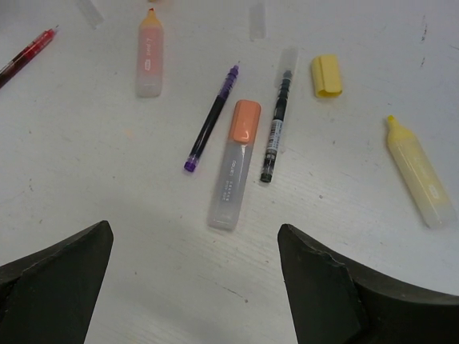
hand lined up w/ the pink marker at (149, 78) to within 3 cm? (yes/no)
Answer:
No
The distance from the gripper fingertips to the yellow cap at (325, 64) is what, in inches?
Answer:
Something like 9 in.
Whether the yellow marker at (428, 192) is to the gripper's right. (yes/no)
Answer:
Yes
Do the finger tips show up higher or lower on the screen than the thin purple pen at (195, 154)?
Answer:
In the 2D image, the finger tips appear lower than the thin purple pen at (195, 154).
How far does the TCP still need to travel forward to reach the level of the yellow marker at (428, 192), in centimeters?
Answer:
Approximately 8 cm.
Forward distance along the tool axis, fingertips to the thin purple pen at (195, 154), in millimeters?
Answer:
About 119 mm, forward only.
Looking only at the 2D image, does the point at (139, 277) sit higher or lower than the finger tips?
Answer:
The point at (139, 277) is lower in the 2D image.
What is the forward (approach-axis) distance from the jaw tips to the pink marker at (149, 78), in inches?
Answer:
It's 7 in.
